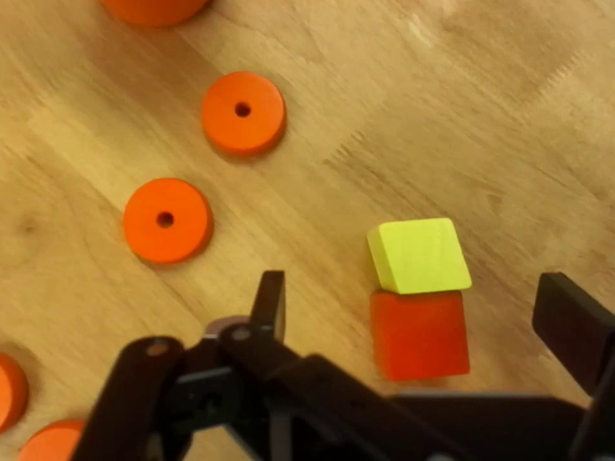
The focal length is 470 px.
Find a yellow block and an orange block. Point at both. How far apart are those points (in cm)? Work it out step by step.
Yellow block: at (418, 257), depth ≈ 17.9 cm
Orange block: at (418, 321), depth ≈ 18.1 cm
Offset across the image ≈ 2.5 cm
Depth offset = 18.1 - 17.9 = 0.2 cm
Total distance = √(offset across the image² + depth offset²) = √(2.5² + 0.2²) = 2.5 cm
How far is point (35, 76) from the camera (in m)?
0.211
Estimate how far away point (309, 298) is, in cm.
20.9
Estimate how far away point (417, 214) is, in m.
0.214
